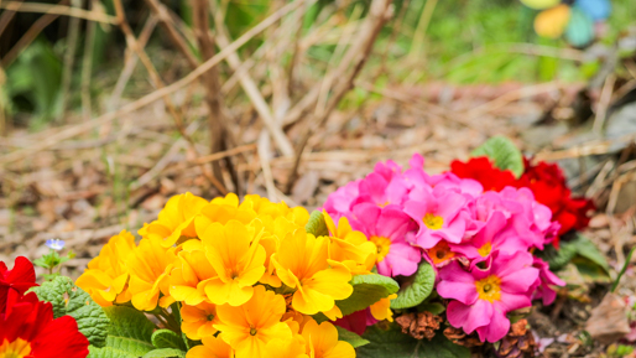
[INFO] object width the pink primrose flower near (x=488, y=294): 3.9 cm.
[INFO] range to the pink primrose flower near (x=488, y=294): 39.9 cm.
